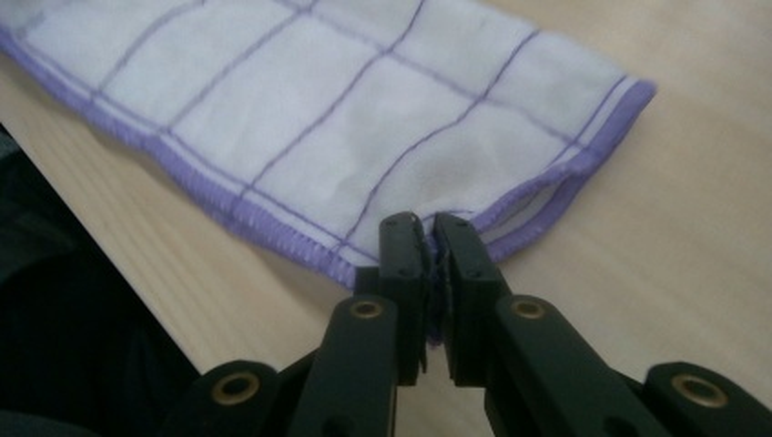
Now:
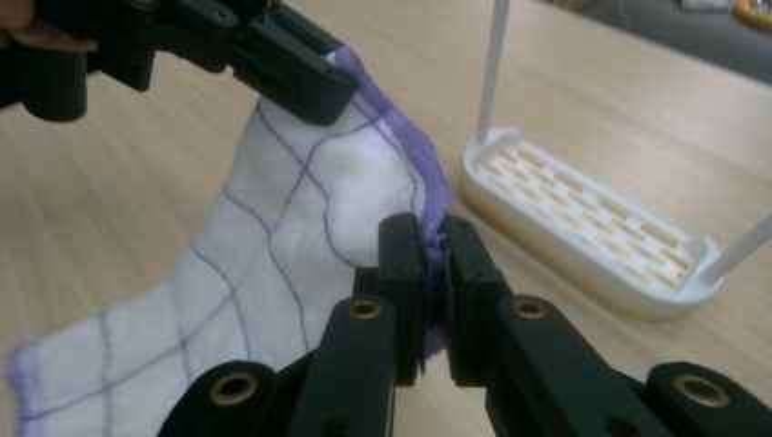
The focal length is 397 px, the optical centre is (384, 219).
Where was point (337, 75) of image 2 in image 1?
moved
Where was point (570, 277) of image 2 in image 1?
out of view
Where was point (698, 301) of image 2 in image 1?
out of view
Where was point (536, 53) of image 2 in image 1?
out of view
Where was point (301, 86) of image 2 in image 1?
moved
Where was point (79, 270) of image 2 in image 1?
out of view
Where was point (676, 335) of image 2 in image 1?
out of view
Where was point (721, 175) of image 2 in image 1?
out of view
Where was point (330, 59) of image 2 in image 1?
out of view
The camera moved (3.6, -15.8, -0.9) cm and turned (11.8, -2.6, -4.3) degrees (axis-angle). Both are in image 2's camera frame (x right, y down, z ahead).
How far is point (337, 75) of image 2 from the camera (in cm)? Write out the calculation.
Match in image 1: it moved, so can't triangulate
Depth by eye ≈ 12.8 cm
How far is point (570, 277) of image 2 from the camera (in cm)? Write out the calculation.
Match in image 1: out of view, so can't triangulate
Depth by eye ≈ 24.2 cm
